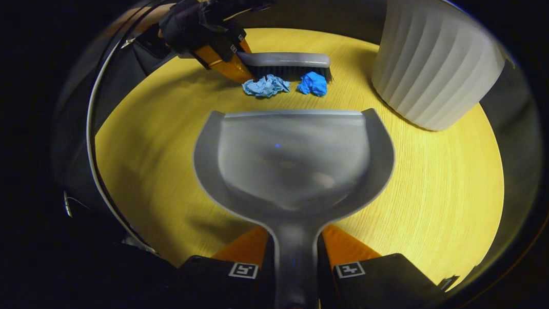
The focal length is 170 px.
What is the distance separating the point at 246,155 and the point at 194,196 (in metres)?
0.110

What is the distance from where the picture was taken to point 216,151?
0.194 m

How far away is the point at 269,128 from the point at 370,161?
0.128 m

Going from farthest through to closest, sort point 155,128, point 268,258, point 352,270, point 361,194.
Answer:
point 155,128 → point 361,194 → point 268,258 → point 352,270

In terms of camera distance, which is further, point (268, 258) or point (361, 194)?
point (361, 194)

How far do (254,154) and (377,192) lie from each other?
139 mm

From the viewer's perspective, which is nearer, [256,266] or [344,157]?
[256,266]

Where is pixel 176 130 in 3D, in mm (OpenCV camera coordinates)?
(-188, -49, 270)

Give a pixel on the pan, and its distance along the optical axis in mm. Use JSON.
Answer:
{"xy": [291, 157], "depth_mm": 186}

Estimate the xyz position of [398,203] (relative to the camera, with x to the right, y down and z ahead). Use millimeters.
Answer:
(166, 78, 167)

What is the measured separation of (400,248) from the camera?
0.140 metres

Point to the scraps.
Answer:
(267, 85)

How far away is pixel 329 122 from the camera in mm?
192

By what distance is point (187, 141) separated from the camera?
0.835 feet

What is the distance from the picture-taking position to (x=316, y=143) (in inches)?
7.36

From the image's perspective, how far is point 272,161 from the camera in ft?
0.615

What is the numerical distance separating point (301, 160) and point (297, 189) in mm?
37

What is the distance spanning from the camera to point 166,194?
21.8cm

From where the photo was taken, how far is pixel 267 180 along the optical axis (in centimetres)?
17.9
